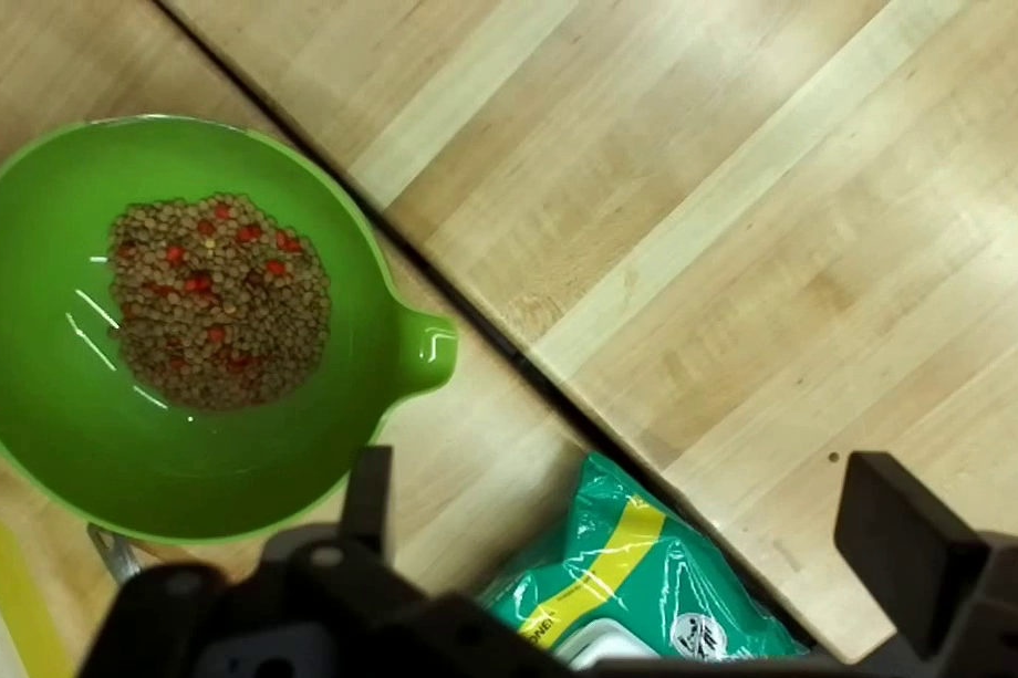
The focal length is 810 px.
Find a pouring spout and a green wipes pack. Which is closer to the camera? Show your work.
Pouring spout: pixel (427, 360), depth ≈ 35.3 cm
Green wipes pack: pixel (716, 576), depth ≈ 43.3 cm
Compare the depths: 35.3 < 43.3
Answer: pouring spout
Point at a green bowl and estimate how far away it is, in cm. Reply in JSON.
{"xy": [31, 333], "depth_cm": 36.9}
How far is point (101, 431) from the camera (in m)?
0.39
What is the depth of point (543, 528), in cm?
46.3
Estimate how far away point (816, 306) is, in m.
0.43
